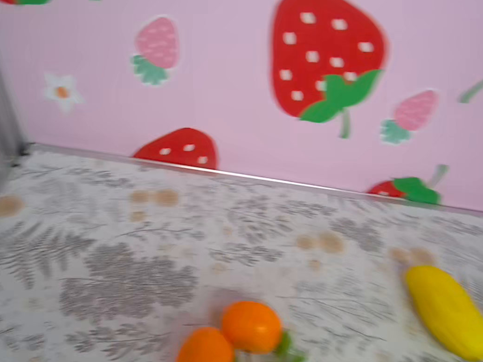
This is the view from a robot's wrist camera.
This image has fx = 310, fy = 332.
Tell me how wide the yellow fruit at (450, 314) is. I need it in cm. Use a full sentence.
From the image, the width of the yellow fruit at (450, 314) is estimated at 5.7 cm.
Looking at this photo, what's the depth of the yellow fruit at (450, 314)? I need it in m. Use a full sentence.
The yellow fruit at (450, 314) has a depth from the camera of 0.348 m.
